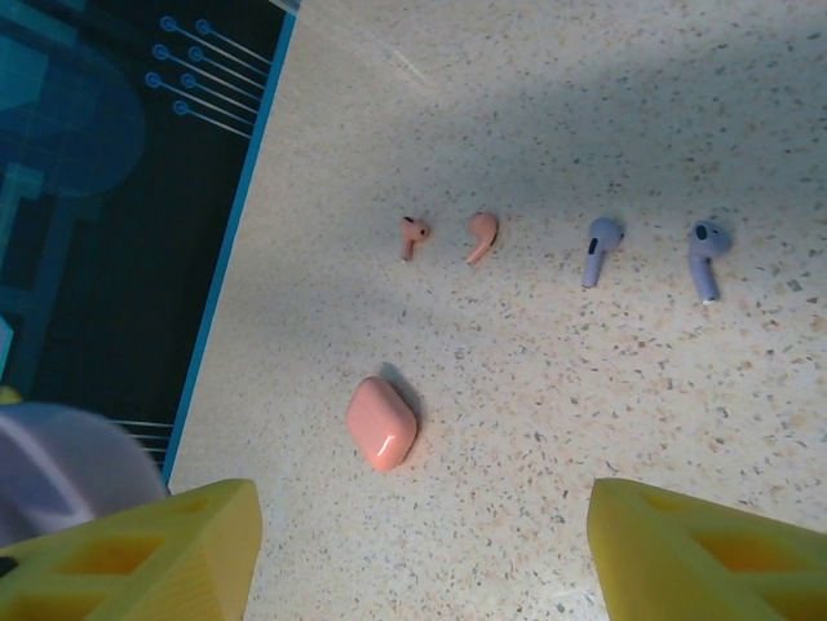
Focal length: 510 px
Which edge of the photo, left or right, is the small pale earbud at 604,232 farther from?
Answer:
Left
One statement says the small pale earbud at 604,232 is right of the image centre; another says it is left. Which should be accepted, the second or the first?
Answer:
The first
